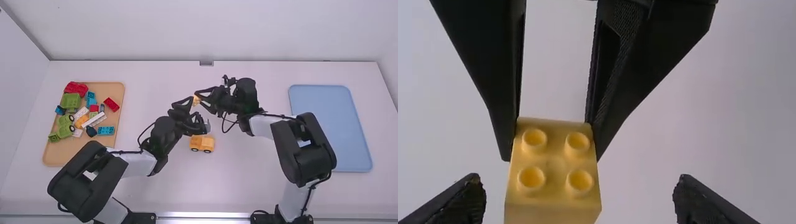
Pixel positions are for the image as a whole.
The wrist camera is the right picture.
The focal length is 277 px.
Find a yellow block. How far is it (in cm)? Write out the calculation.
Position in the image: (552, 174)
Edge pixels: (509, 173), (597, 177)
Span in the image = sqrt((597 - 509)^2 + (177 - 173)^2) = 88 px
Actual span ≈ 3.0 cm
Depth = focal length * actual span / span in the image = 277 * 3.0 / 88 = 9.4 cm
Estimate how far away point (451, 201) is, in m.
0.072
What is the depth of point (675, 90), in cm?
30.1
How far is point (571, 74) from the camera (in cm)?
46.8
